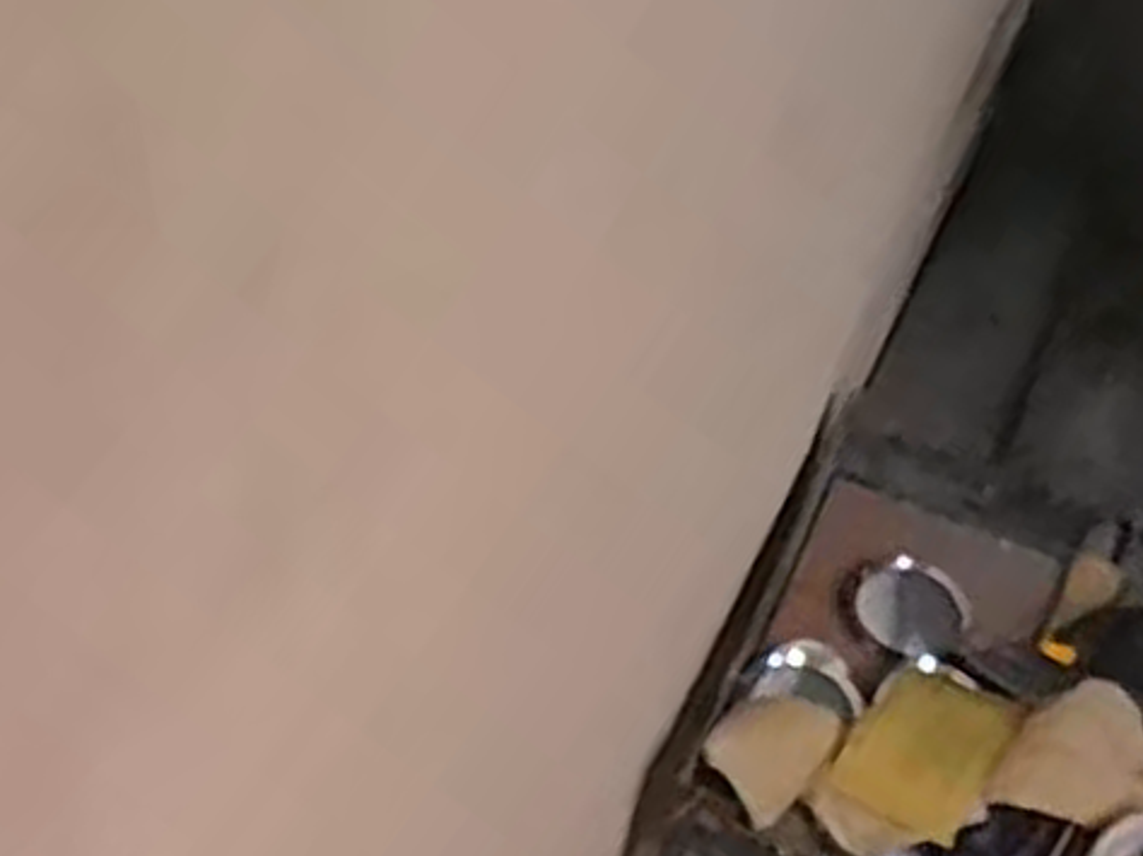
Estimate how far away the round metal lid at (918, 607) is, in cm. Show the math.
Edges: (851, 607), (970, 607)
Real span ≈ 7.1 cm
Span in pixels = 970 - 851 = 119 px
Focal length ≈ 1670 px
Distance = focal length × real span / span in pixels = 1670 × 7.1 / 119 = 99.6 cm
